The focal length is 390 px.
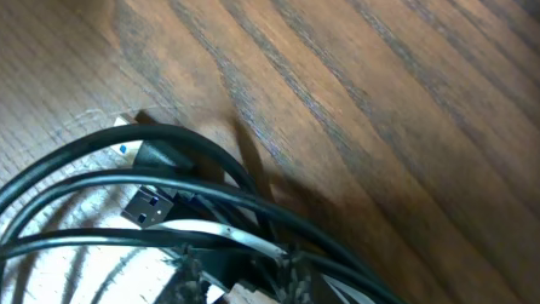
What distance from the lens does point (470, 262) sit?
0.117m

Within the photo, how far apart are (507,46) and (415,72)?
2.5 cm

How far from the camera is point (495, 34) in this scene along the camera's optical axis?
0.117 m

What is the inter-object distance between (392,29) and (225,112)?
55mm

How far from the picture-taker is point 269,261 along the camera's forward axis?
4.53 inches

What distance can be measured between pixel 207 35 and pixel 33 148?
0.235 ft

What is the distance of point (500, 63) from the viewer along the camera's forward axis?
0.117 m

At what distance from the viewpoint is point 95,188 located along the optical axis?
125 mm

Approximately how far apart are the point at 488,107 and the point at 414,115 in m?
0.020

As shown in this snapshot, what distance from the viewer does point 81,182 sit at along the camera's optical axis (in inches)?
4.49

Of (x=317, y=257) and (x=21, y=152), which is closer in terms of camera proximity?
(x=317, y=257)

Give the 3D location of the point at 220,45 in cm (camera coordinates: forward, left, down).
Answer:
(12.3, 1.6, -3.4)

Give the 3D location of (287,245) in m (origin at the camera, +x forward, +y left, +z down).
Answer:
(0.117, -0.005, 0.027)

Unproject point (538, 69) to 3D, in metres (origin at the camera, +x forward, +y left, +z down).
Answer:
(0.116, -0.074, -0.023)

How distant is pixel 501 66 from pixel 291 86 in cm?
5.9

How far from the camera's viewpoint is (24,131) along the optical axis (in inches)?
5.06

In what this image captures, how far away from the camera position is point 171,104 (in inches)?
4.90

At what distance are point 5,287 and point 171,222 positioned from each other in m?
0.070

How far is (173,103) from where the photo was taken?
124mm
